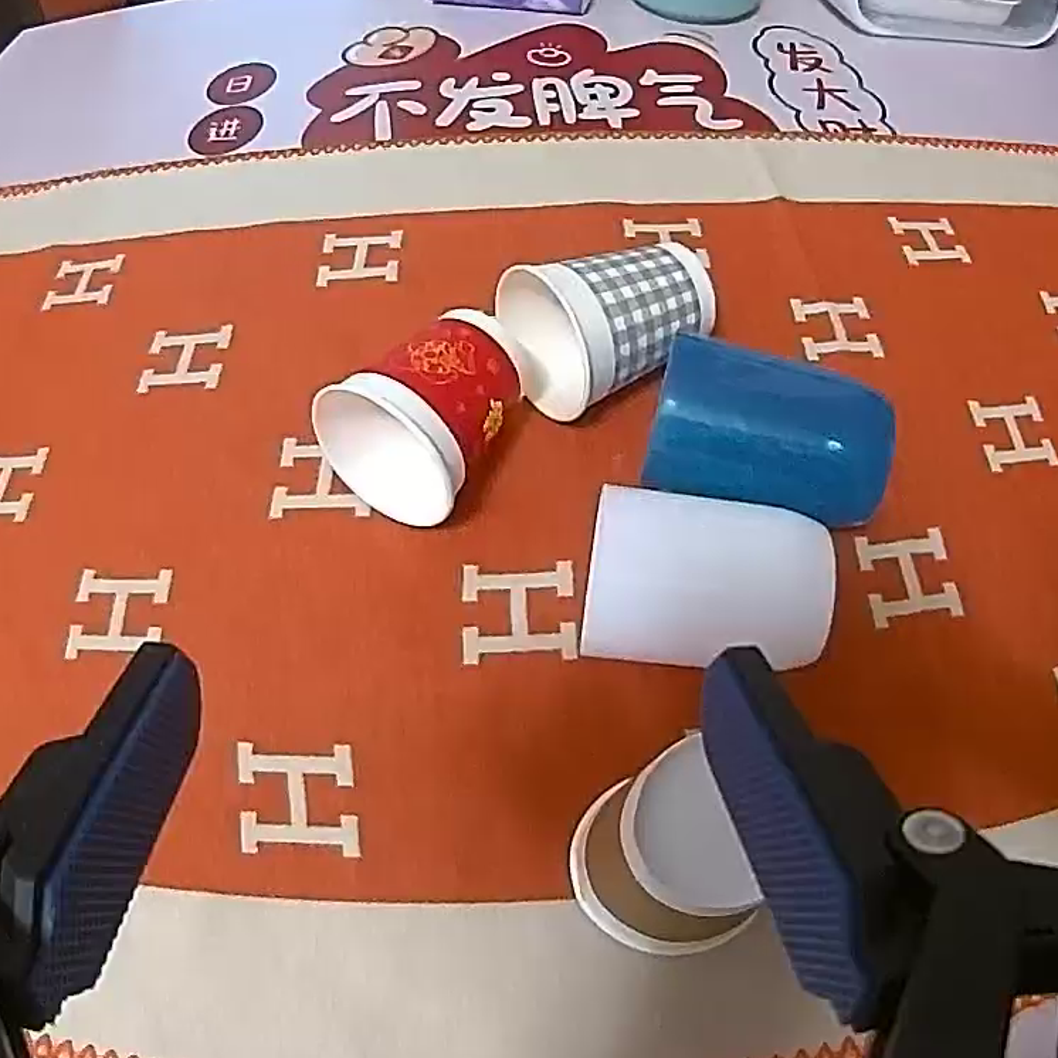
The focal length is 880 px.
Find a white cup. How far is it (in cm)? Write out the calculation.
Pixel: (708, 577)
Edges: (701, 669), (722, 501)
Size in the image = √((722 − 701)² + (669 − 501)²) = 169 px
True size ≈ 6.3 cm
Distance from the camera = focal length × true size ÷ size in the image = 880 × 6.3 ÷ 169 = 32.8 cm
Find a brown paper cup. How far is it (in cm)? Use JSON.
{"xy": [655, 868], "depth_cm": 21.4}
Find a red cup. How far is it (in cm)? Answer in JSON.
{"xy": [421, 429], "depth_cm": 33.6}
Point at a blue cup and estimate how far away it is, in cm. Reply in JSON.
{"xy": [769, 429], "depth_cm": 33.6}
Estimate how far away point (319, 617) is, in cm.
35.8
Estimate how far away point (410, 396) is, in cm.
34.4
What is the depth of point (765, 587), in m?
0.30
